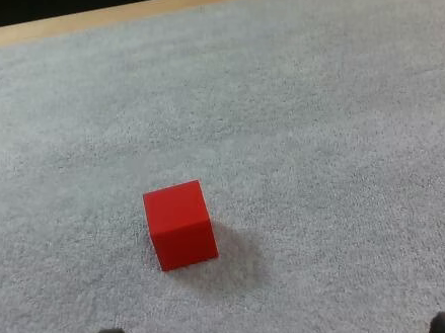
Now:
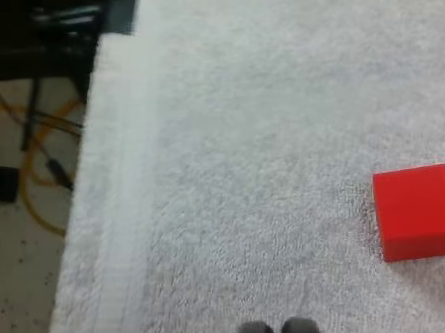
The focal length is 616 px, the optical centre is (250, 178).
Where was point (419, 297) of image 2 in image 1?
[190, 291]
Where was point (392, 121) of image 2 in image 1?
[169, 177]
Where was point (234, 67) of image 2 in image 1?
[40, 156]
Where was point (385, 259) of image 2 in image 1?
[163, 269]
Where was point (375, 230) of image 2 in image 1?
[155, 251]
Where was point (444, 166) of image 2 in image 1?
[196, 182]
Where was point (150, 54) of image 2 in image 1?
out of view
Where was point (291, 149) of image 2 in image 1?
[86, 205]
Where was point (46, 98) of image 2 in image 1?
out of view
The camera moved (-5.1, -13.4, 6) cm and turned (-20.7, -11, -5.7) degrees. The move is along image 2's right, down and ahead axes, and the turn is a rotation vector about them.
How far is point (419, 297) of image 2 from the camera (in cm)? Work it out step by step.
Same point in image 1: (190, 291)
Lens distortion: small
Without the rotation = (190, 291) rotated by (20.7, 11, 5.7) degrees = (310, 65)
Shift in y = 65 - 297 = -232 px
Pixels from centre = 65 - 178 = -113 px
Depth = (focal length × move down - pixels from centre × move ahead) / shift = (616 × (-13.4) - (-113) × 6) / (-232) = (-8254.4 - (-678)) / (-232) = -7576.4 / (-232) = 32.7 cm
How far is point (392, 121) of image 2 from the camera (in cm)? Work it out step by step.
Same point in image 1: (169, 177)
Lens distortion: small
Without the rotation = (169, 177) rotated by (20.7, 11, 5.7) degrees = (300, -58)
Shift in y = -58 - 121 = -179 px
Pixels from centre = -58 - 178 = -236 px
Depth = (focal length × move down - pixels from centre × move ahead) / shift = (616 × (-13.4) - (-236) × 6) / (-179) = (-8254.4 - (-1416)) / (-179) = -6838.4 / (-179) = 38.2 cm
